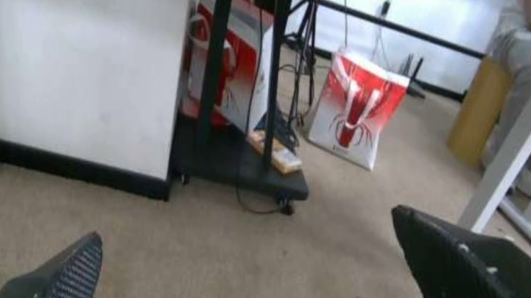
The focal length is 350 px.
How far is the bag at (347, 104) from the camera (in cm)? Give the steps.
Physical size ≈ 26.5 cm
Edges: (322, 93), (386, 122)
Size in pixels = √((386 - 322)² + (122 - 93)²) = 70 px
Depth = focal length · physical size / size in pixels = 350 · 26.5 / 70 = 132.5 cm
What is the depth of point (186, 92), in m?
1.172
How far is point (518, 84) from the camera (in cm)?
162.3
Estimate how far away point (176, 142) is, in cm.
105.0
